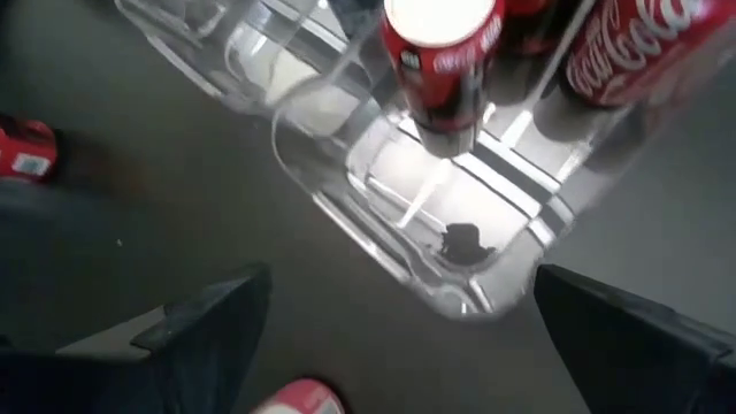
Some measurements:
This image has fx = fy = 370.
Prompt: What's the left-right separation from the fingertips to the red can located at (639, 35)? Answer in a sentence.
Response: The TCP must translate sideways to align with the red can located at (639, 35), by 12.5 cm right.

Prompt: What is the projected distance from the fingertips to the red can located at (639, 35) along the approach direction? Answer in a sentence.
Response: Counting only the direction the gripper points, the red can located at (639, 35) is ahead of the jaw tips by 10.6 cm.

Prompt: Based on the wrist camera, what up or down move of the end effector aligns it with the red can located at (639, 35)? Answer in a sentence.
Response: To bring the jaws onto the red can located at (639, 35) vertically in the wrist view, the gripper should travel 7.3 cm up.

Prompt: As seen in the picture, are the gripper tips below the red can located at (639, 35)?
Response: Yes.

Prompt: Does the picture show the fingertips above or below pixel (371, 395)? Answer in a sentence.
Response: In the picture, the fingertips are above pixel (371, 395).

